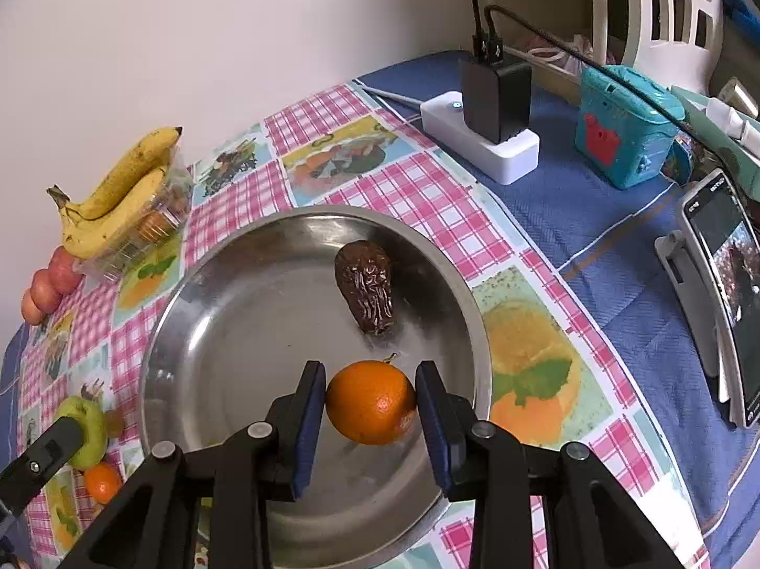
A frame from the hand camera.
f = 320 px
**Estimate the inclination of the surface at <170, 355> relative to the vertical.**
37°

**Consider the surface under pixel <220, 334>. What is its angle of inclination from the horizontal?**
11°

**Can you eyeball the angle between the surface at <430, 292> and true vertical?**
33°

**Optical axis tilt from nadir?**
32°

